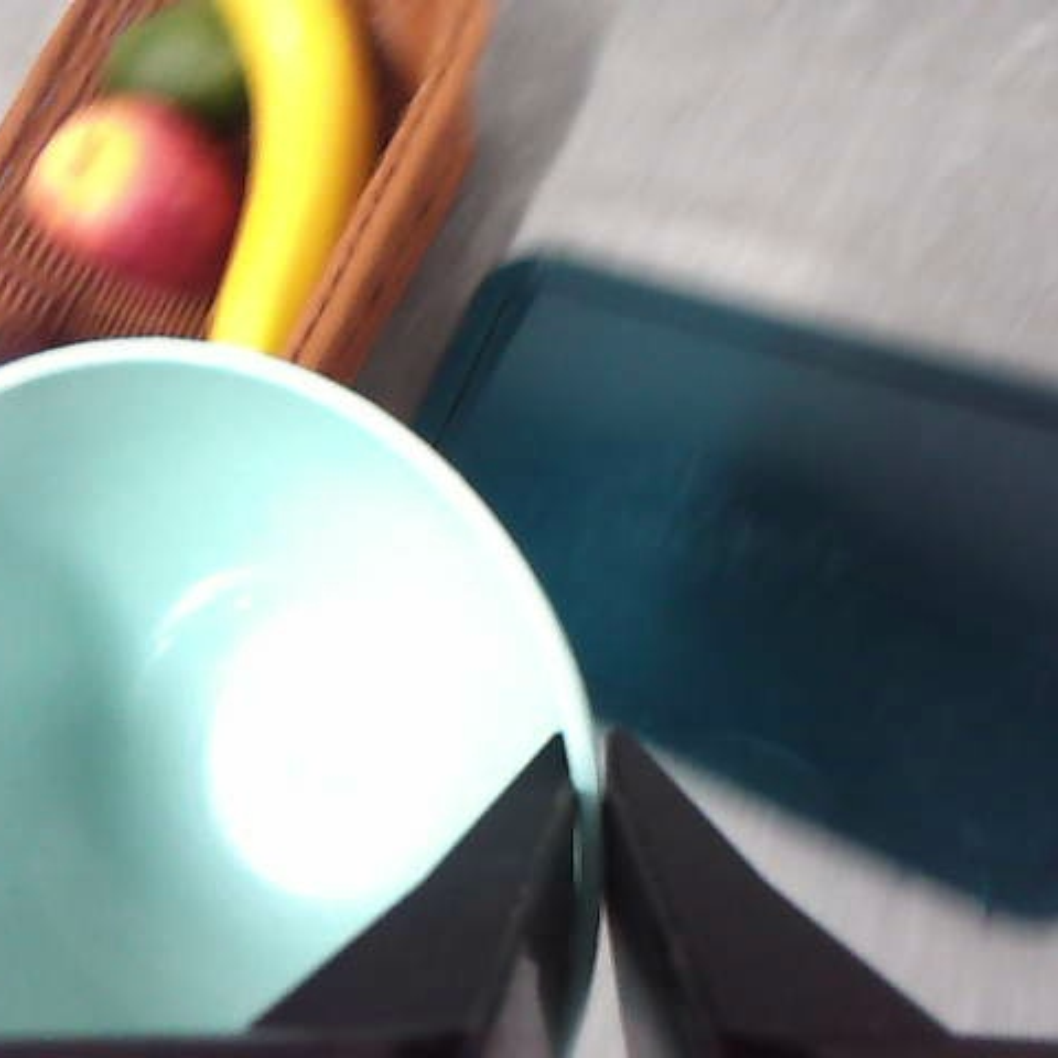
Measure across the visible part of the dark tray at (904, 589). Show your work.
Physical size ≈ 15.2 cm
Edge pixels: (724, 772), (878, 342)
Size in pixels = √((878 − 724)² + (772 − 342)²) = 457 px
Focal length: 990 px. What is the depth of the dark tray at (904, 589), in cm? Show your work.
Distance = focal length × physical size ÷ size in pixels = 990 × 15.2 ÷ 457 = 32.9 cm
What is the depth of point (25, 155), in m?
0.404
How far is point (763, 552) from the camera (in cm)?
32.9
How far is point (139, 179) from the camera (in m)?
0.368
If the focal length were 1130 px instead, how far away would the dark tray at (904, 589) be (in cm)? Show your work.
Distance = focal length × physical size ÷ size in pixels = 1130 × 15.2 ÷ 457 = 37.6 cm
